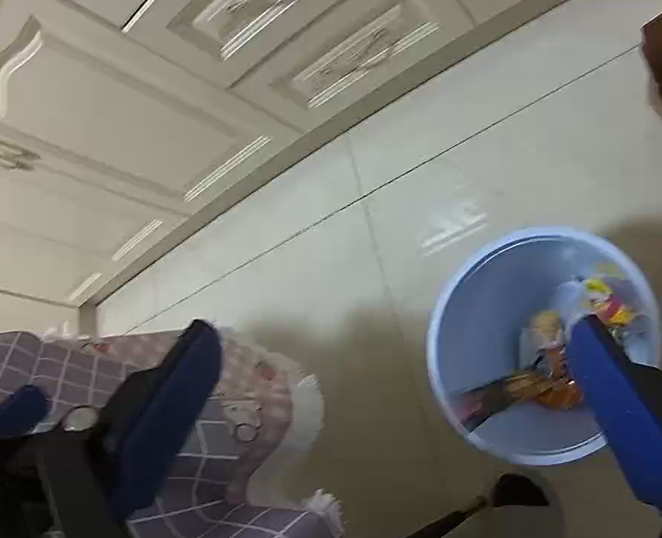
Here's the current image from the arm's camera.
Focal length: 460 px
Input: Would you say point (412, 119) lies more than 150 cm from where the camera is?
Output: no
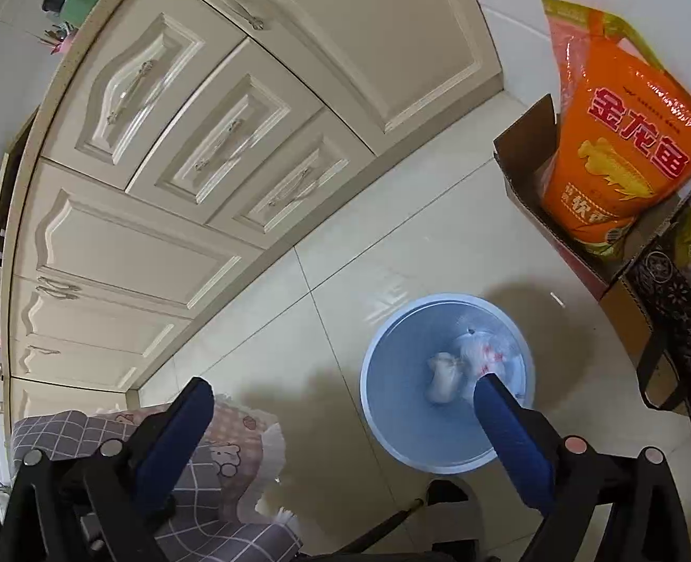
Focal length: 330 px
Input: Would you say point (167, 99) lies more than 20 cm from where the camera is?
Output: yes
